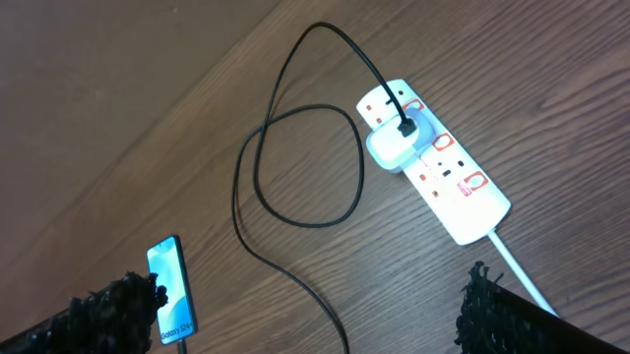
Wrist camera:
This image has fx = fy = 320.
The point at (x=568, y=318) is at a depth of 29.3 cm.
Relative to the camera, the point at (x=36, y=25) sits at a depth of 41.0 cm.
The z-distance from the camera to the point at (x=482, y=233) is 31.5 cm.
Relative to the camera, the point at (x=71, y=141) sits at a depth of 57.5 cm.
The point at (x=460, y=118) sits 36.8 cm from the camera.
